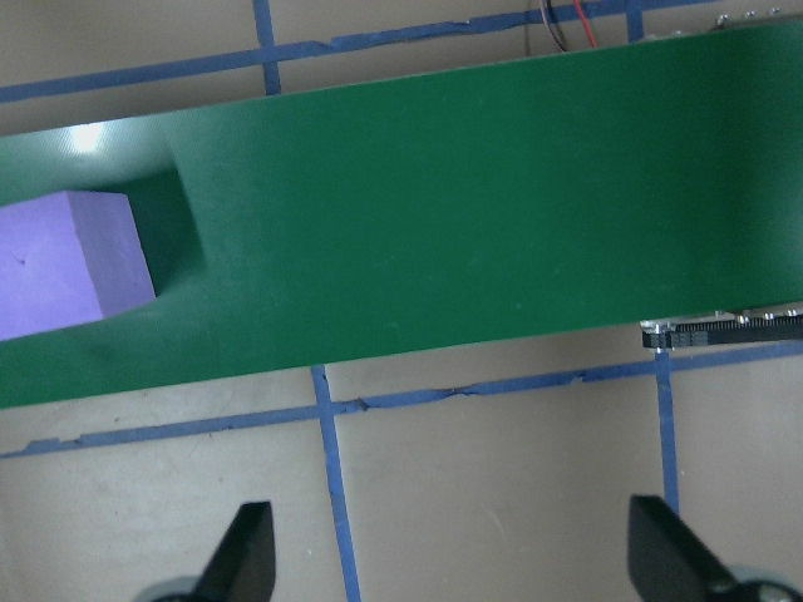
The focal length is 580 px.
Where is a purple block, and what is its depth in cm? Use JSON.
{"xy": [73, 269], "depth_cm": 27.7}
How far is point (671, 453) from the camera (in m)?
0.424
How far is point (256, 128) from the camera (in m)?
0.316
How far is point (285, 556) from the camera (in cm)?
43.3
